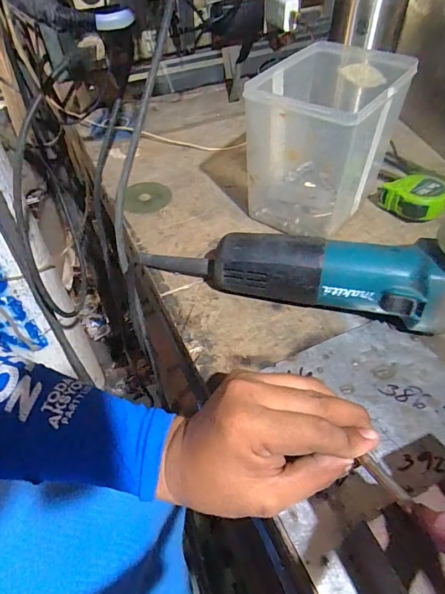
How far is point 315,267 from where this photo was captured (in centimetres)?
35.3

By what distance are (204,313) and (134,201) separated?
21.8 cm

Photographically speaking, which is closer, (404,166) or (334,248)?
(334,248)

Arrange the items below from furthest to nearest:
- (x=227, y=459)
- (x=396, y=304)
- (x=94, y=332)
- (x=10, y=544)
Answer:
(x=94, y=332), (x=10, y=544), (x=396, y=304), (x=227, y=459)

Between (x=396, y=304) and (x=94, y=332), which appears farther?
(x=94, y=332)

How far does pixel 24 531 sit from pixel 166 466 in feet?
0.74

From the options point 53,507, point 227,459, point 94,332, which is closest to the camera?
point 227,459

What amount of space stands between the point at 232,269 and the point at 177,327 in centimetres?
7.9

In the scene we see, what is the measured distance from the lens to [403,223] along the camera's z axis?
0.48 metres

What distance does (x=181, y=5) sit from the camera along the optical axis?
55.5 centimetres

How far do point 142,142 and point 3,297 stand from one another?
1.456ft

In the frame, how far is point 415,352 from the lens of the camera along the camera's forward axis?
356 mm

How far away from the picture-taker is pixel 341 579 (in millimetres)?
246

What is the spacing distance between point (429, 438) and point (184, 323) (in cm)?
22.9

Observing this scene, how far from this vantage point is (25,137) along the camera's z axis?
806 millimetres

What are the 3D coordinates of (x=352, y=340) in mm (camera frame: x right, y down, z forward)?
(121, 40, 366)

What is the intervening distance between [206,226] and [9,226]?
0.39 metres

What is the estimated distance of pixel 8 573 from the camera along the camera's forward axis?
36.0cm

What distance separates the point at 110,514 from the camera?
0.45 metres

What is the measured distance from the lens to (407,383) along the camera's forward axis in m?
0.33

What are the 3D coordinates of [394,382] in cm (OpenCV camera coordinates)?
(14.6, 7.2, 33.4)

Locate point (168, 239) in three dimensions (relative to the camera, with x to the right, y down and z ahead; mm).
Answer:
(-65, -69, 477)
